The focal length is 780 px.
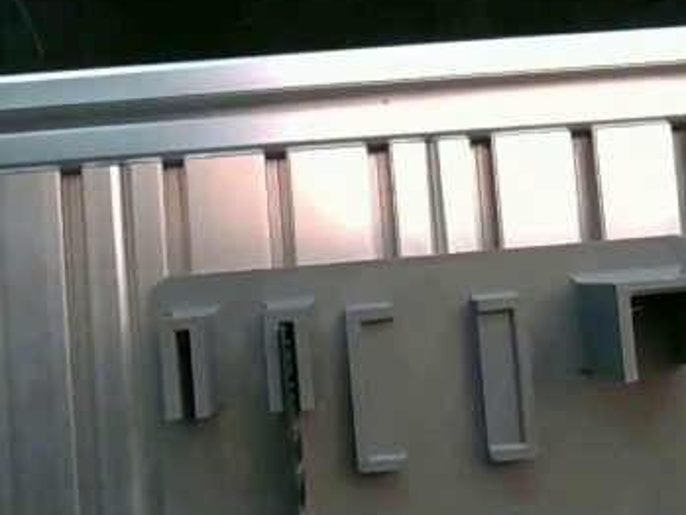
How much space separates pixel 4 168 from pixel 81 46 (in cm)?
86.1

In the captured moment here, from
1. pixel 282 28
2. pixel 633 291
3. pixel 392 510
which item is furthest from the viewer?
pixel 282 28

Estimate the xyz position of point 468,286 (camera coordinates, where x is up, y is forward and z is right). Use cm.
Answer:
(-1.0, 29.2, 4.7)

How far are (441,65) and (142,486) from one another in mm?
197

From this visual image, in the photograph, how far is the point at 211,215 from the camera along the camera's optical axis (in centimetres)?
29.8

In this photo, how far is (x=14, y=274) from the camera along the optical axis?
0.974 feet

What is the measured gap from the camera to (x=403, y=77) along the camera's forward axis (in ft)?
0.98

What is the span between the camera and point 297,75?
0.981 ft

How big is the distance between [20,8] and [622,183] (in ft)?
3.34

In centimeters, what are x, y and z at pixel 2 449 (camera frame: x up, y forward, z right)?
(-7.2, 29.5, -12.8)

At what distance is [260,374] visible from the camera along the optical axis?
29.0 cm

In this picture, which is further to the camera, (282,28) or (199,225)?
(282,28)

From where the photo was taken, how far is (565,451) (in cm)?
29.2

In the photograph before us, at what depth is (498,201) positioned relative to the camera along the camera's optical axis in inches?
11.83

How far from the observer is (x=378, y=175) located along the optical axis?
30.2 cm

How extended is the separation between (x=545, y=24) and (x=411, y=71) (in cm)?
87.1

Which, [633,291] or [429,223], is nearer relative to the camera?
[633,291]

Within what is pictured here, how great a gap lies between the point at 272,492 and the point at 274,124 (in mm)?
138

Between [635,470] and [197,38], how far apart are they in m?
0.94

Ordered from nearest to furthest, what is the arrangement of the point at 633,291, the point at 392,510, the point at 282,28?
the point at 633,291 → the point at 392,510 → the point at 282,28

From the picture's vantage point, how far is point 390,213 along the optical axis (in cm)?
30.2

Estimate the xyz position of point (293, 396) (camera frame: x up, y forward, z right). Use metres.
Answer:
(-0.048, 0.271, -0.017)
